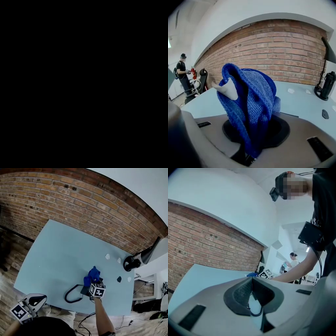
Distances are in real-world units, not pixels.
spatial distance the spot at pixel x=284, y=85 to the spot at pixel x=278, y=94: 6.7 inches
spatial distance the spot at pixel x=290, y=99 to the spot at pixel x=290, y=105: 2.2 inches
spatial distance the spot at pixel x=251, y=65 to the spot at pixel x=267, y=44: 11.8 inches
